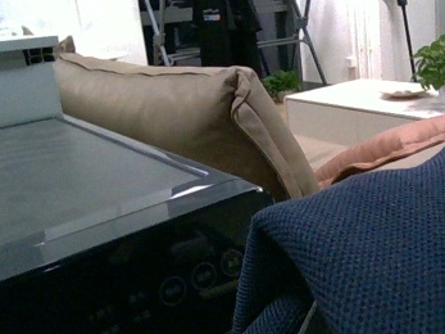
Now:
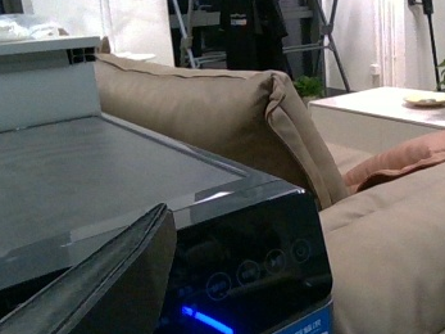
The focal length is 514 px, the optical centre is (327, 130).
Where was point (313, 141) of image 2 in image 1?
[282, 137]
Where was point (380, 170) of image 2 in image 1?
[353, 163]
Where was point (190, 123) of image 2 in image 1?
[156, 123]
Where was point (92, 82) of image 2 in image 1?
[52, 83]
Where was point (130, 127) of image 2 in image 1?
[90, 129]
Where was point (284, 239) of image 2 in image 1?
[240, 239]
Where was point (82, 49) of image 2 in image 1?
[40, 49]
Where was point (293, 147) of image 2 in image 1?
[260, 143]
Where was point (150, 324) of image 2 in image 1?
on the gripper
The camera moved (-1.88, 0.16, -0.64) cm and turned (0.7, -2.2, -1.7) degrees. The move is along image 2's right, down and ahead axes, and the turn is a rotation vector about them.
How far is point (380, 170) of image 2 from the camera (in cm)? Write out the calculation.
Match in image 1: (353, 163)
Lens distortion: small
Corrected for the turn = (353, 163) rotated by (-0.7, 2.2, 1.7) degrees = (372, 170)
Disparity in x = 372 - 380 = -8 px, too small to triangulate
Estimated depth ≈ 119.3 cm
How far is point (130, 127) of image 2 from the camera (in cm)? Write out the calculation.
Match in image 1: (90, 129)
Lens distortion: small
Corrected for the turn = (90, 129) rotated by (-0.7, 2.2, 1.7) degrees = (114, 129)
Disparity in x = 114 - 130 = -16 px
Pixels from centre = 114 - 327 = -213 px
Depth = (focal length · move right - pixels from centre · move ahead) / disparity = (514 · (-1.88) - (-213) · (-0.64)) / (-16) = (-966.32 - 136.32) / (-16) = -1102.64 / (-16) = 68.9 cm
